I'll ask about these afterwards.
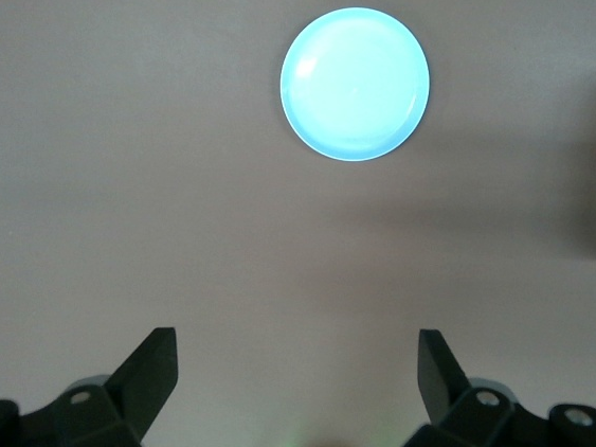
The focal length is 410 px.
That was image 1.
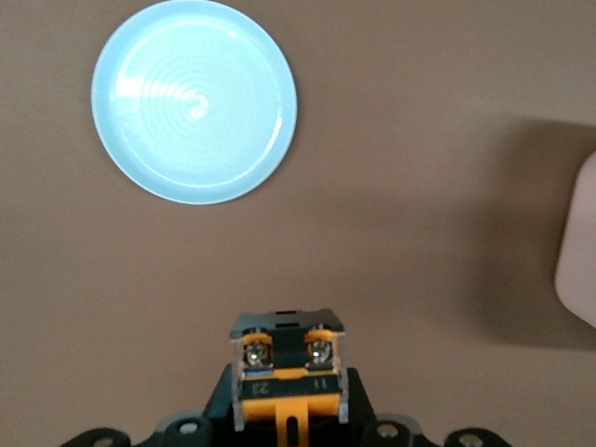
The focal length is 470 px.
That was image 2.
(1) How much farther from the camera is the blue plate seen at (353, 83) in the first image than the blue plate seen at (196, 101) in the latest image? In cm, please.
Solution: 7.6 cm
